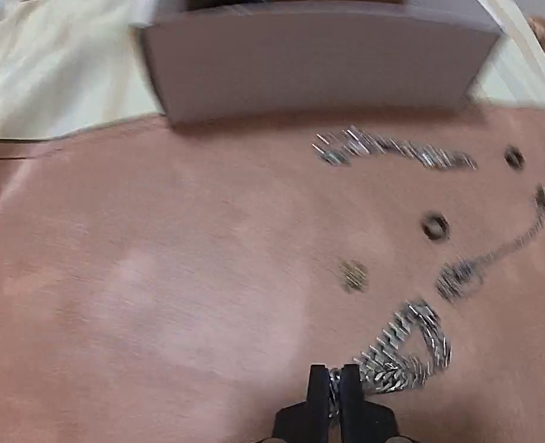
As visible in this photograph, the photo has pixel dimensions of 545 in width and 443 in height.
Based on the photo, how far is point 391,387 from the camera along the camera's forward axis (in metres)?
0.135

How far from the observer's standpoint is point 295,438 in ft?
0.251

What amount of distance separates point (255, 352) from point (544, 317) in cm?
14.9

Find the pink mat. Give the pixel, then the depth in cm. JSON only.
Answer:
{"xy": [120, 292], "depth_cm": 15.6}

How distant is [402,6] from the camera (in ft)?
0.795

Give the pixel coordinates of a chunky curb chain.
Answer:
[409,349]

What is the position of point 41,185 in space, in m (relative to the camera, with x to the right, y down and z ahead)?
(-0.136, -0.026, 0.183)

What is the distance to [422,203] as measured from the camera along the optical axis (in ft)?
0.578

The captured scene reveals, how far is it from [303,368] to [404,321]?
49mm

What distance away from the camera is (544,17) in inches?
20.98

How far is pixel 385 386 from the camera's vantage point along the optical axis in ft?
0.446

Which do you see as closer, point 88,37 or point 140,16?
point 140,16

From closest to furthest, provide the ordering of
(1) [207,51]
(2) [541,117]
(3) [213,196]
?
(1) [207,51] → (3) [213,196] → (2) [541,117]

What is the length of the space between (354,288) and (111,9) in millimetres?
306

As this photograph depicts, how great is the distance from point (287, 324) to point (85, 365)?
0.312 feet

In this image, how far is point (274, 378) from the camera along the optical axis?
0.139 meters

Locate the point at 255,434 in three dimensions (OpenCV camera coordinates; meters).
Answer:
(-0.009, 0.084, 0.128)

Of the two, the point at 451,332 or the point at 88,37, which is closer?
the point at 451,332

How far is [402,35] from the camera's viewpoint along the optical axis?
0.155m
